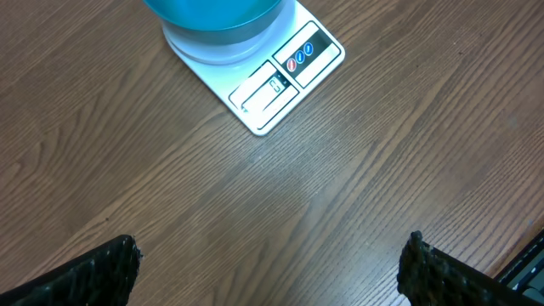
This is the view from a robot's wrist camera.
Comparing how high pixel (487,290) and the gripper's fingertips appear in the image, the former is lower.
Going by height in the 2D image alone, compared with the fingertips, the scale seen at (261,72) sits higher.
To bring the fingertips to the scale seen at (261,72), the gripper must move 1.4 centimetres to the left, 1.4 centimetres up and 26.8 centimetres forward.
